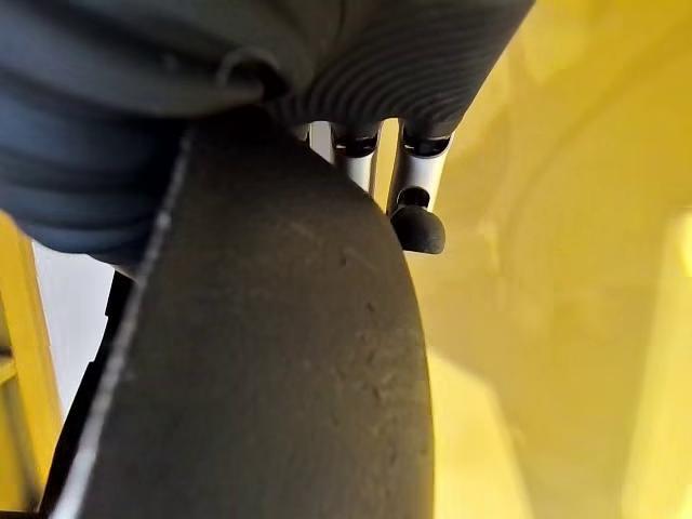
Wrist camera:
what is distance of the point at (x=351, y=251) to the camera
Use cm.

around 7.0 cm

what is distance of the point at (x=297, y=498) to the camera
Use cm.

around 4.9 cm

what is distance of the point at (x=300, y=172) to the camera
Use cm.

around 6.9 cm

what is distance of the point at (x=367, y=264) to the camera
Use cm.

around 7.1 cm

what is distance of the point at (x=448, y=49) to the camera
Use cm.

around 6.3 cm

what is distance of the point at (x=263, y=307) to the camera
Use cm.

around 5.5 cm

